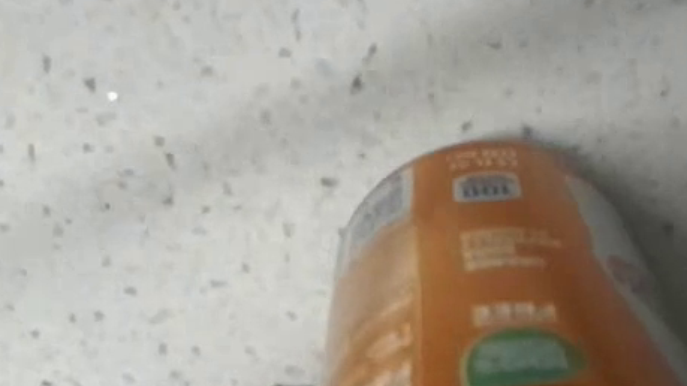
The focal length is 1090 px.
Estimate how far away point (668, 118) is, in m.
0.202
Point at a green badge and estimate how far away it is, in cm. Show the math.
Position in the image: (520, 361)
Edge pixels: (464, 365), (578, 351)
Size in the image = sqrt((578 - 464)^2 + (365 - 351)^2) = 115 px
Physical size ≈ 1.4 cm
Distance from the camera = focal length * physical size / size in the image = 1090 * 1.4 / 115 = 13.3 cm
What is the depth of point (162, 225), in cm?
22.3
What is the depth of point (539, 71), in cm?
20.1
